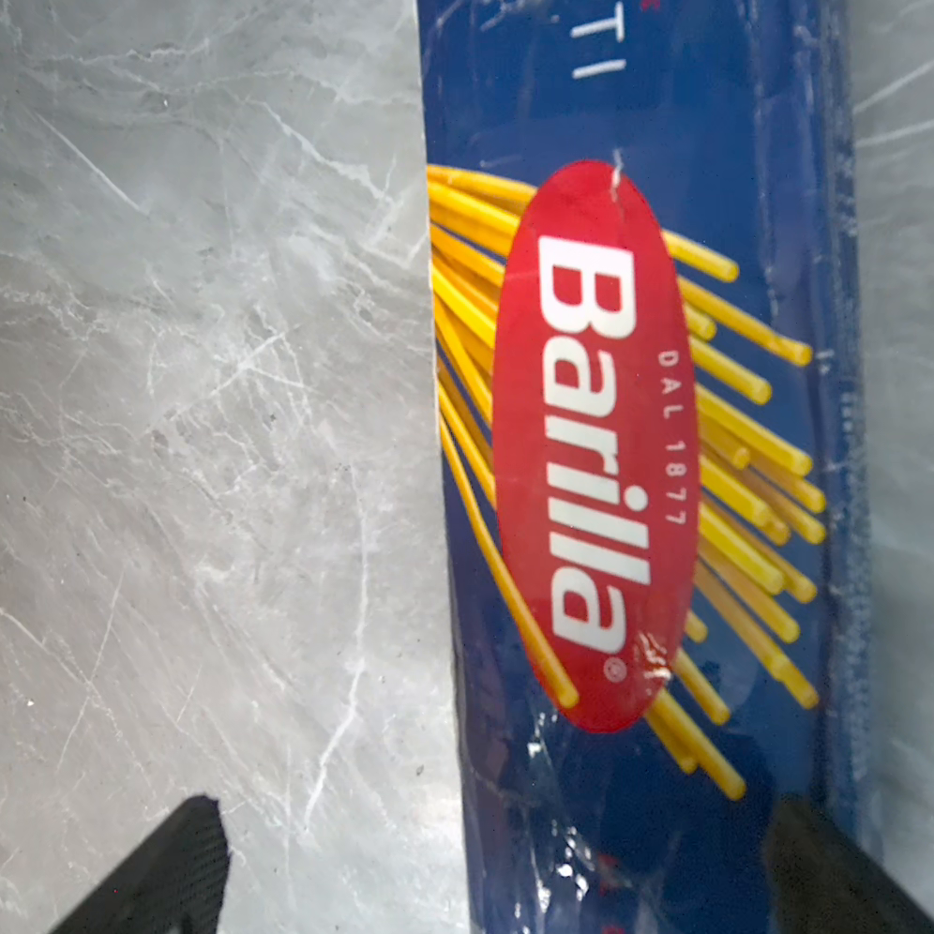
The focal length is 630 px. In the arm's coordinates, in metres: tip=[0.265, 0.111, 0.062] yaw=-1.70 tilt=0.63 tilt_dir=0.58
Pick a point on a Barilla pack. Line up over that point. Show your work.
Barilla pack: pixel (634, 53)
Where the gripper would land: (519, 801)
Gap right in the picture: about 0.018 m
Gap up in the picture: about 0.111 m
Picture right, in the arm's axes = (cos(yaw), sin(yaw)) = (cos(-1.70), sin(-1.70)) = (-0.129, -0.992)
Picture up, in the arm's axes = (-sin(yaw), cos(yaw)) = (0.992, -0.129)
Move = gap right * picture right + gap up * picture up = 0.018 * (-0.129, -0.992) + 0.111 * (0.992, -0.129) = (0.108, -0.032) m
New position = tip + move = (0.265, 0.111) + (0.108, -0.032) = (0.373, 0.079) m
Distance to move = sqrt(0.108^2 + (-0.032)^2) = 0.113 m
Lined up before moving (within 0.02 m)? 0.113 >= 0.02, so no
